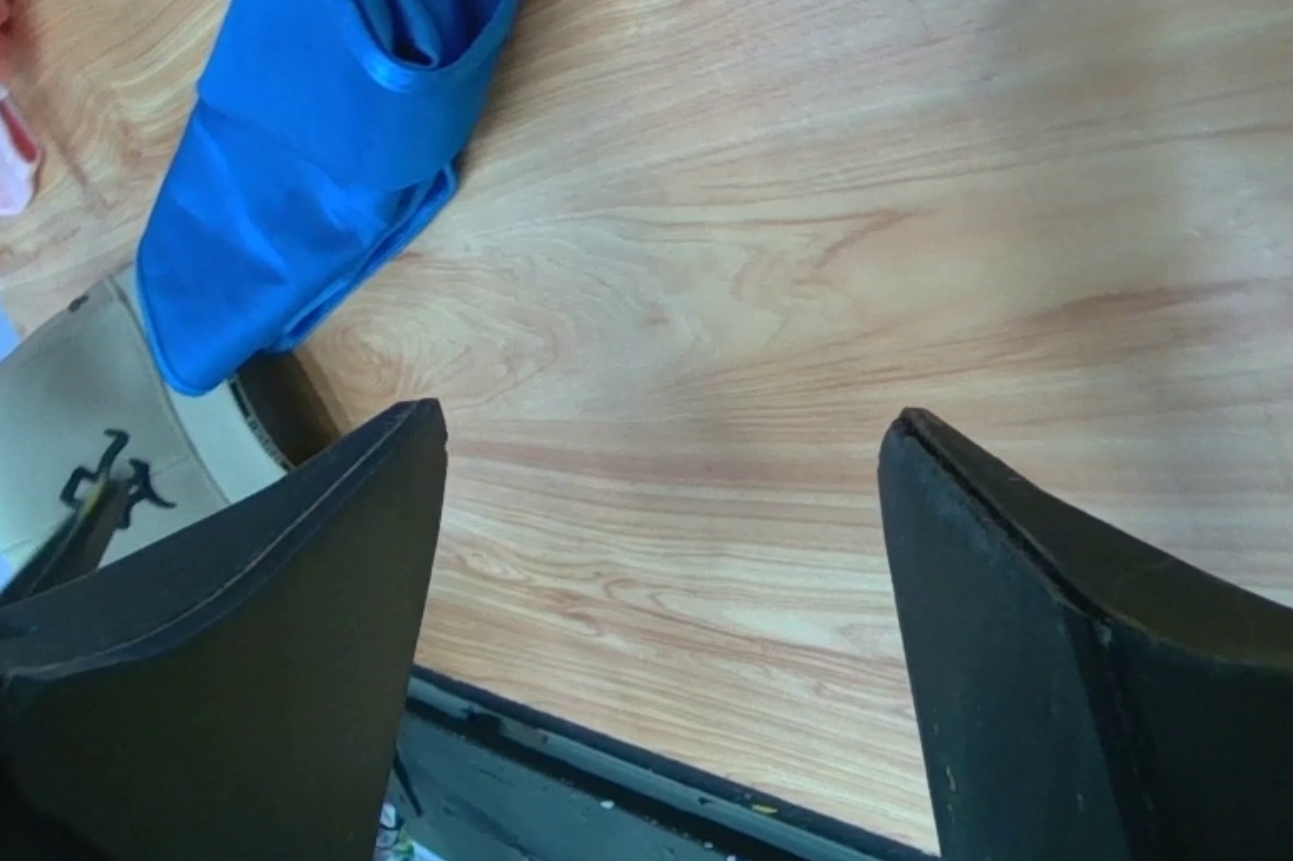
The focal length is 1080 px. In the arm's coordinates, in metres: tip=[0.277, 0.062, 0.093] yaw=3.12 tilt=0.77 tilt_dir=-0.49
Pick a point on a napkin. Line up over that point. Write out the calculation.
Napkin: at (333, 97)
Going straight down, the gripper lands at: (948, 206)
Offset right in the picture ≈ -0.148 m
Offset up in the picture ≈ -0.005 m, after correcting for the viewing angle (in raw pixels, the point is above the landing spot)
Picture right, in the arm's axes = (cos(yaw), sin(yaw)) = (cos(3.12), sin(3.12)) = (-1.000, 0.022)
Picture up, in the arm's axes = (-sin(yaw), cos(yaw)) = (-0.022, -1.000)
Move = offset right × picture right + offset up × picture up = -0.148 × (-1.000, 0.022) + (-0.005) × (-0.022, -1.000) = (0.148, 0.002) m
Goal = tip + move = (0.277, 0.062) + (0.148, 0.002) = (0.425, 0.064) m
Distance to move = √(0.148² + 0.002²) = 0.148 m
Already lined up (within 0.02 m)? 0.148 ≥ 0.02, so no
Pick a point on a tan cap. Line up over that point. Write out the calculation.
Tan cap: at (82, 423)
Going straight down, the gripper lands at: (948, 206)
Offset right in the picture ≈ -0.369 m
Offset up in the picture ≈ -0.208 m
Picture right, in the arm's axes = (cos(yaw), sin(yaw)) = (cos(3.12), sin(3.12)) = (-1.000, 0.022)
Picture up, in the arm's axes = (-sin(yaw), cos(yaw)) = (-0.022, -1.000)
Move = offset right × picture right + offset up × picture up = -0.369 × (-1.000, 0.022) + (-0.208) × (-0.022, -1.000) = (0.374, 0.200) m
Goal = tip + move = (0.277, 0.062) + (0.374, 0.200) = (0.651, 0.262) m
Distance to move = √(0.374² + 0.200²) = 0.424 m
Already lined up (within 0.02 m)? 0.424 ≥ 0.02, so no
